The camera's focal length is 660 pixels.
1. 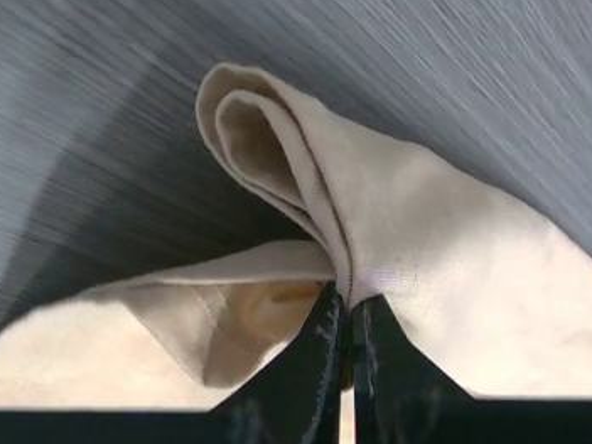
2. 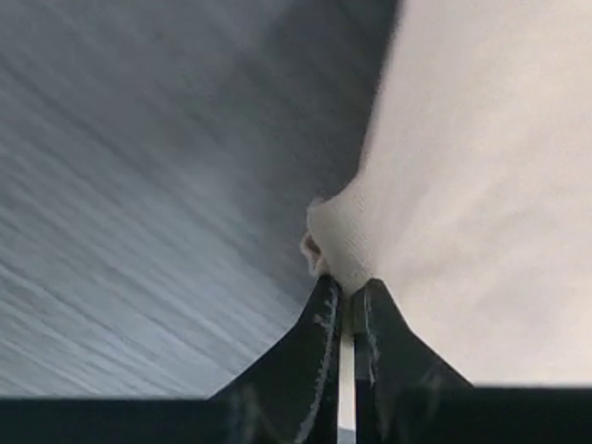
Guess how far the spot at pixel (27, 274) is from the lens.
17.7 cm.
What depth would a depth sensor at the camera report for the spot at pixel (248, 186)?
18.6 cm.
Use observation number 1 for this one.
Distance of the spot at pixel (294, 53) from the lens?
22.7 cm.
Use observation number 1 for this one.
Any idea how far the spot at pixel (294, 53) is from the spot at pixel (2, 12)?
8.9 cm.
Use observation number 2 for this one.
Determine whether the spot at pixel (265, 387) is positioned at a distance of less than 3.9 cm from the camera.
No.
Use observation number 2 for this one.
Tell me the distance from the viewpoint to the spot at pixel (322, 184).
19.3 cm.
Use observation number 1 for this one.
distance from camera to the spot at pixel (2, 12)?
18.3 cm.
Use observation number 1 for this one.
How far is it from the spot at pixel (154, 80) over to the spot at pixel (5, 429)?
18.5 cm.
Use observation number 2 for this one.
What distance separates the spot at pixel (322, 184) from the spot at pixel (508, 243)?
6.9 cm.
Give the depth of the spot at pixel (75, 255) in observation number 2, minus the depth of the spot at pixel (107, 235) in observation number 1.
-5.0 cm.
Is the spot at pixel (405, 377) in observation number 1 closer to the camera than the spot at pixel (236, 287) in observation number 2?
Yes.
